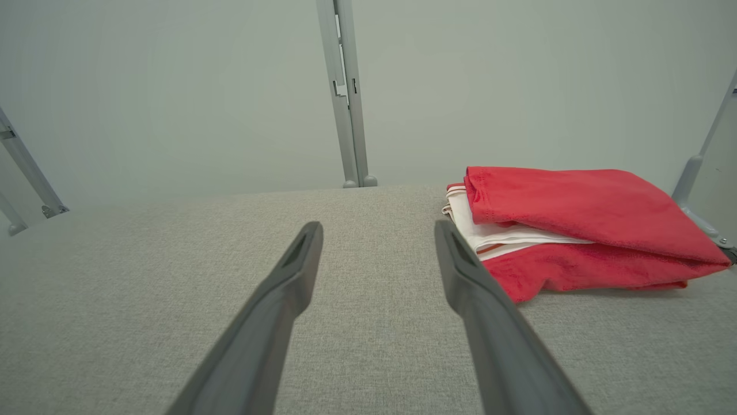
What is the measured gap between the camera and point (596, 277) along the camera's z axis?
0.767ft

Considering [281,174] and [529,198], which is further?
[281,174]

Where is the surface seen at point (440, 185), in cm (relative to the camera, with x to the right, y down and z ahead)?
(11.3, -3.2, 45.1)

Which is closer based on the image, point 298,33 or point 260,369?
point 260,369

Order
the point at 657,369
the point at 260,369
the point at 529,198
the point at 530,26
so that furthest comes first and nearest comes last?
1. the point at 530,26
2. the point at 529,198
3. the point at 657,369
4. the point at 260,369

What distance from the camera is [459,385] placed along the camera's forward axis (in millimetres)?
191

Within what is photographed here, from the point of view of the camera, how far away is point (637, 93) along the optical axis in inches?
26.44

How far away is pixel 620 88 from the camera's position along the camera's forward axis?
2.192 ft

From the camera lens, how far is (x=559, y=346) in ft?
0.675

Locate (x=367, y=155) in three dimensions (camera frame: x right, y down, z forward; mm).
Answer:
(-5, -134, 776)

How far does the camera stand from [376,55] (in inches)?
25.79

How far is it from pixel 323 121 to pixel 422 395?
647 millimetres

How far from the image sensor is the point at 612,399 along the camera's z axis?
0.174 meters

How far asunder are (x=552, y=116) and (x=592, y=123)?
109 mm

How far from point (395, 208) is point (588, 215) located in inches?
8.35

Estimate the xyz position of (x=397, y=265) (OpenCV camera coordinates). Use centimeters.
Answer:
(2.9, 6.1, 28.9)

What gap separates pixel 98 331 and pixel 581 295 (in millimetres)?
437

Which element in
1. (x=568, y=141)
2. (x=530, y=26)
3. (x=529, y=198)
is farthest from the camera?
(x=568, y=141)

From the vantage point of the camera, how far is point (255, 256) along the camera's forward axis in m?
0.320

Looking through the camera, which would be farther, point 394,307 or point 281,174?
point 281,174

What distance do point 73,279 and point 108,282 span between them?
2.26 inches

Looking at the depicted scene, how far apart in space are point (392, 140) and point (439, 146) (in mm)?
123

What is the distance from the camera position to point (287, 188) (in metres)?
0.807
